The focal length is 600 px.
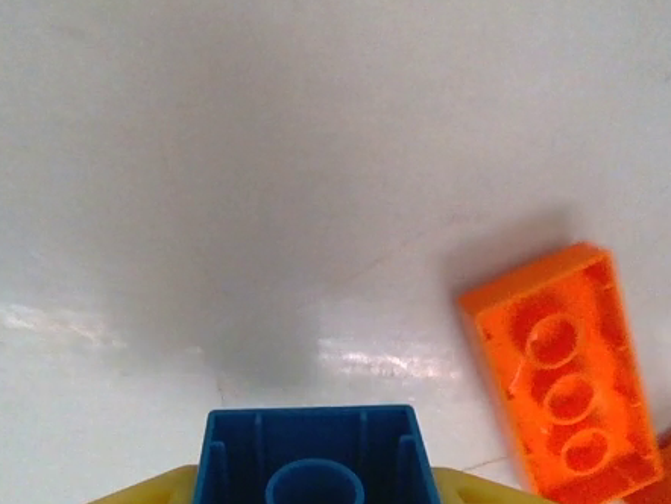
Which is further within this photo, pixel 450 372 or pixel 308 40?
pixel 450 372

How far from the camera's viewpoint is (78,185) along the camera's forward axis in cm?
11.2

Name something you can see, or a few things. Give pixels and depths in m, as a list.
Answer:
- hollow blue brick (315, 500): 0.087 m

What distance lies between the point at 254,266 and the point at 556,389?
72 mm

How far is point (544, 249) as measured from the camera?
13.7 cm

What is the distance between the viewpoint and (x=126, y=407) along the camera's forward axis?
0.126 meters

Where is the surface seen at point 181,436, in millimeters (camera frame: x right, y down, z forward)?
(-35, 41, 131)

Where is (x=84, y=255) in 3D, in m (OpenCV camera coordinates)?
(-0.050, 0.001, 0.116)

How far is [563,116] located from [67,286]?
4.26 inches

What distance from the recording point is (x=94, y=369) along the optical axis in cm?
12.2

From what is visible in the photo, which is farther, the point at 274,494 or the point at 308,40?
the point at 308,40

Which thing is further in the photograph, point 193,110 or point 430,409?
point 430,409

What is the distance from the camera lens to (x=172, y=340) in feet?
0.407

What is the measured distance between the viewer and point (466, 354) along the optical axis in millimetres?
140

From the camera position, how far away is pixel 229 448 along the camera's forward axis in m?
0.088

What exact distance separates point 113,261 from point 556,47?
9.9 cm

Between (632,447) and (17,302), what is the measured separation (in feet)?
0.469

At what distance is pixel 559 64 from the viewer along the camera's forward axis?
0.126m
